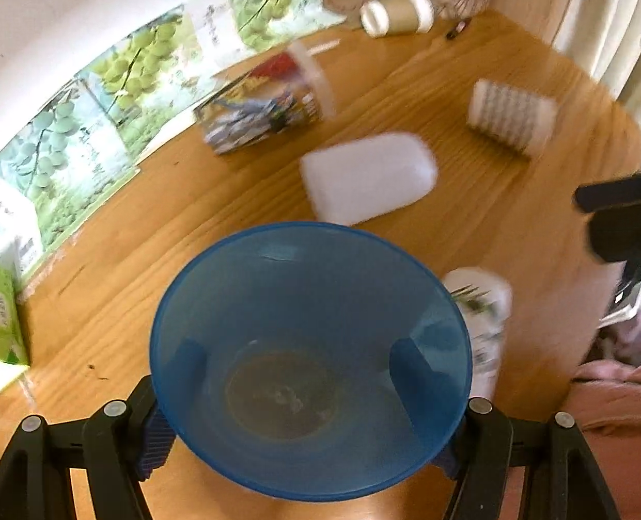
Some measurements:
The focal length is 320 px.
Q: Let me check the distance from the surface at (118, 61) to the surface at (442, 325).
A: It's about 16 inches.
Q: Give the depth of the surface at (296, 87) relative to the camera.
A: It's roughly 9 inches from the lens.
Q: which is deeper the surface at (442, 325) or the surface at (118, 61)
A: It would be the surface at (118, 61).
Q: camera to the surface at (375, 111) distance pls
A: Roughly 12 inches from the viewpoint.
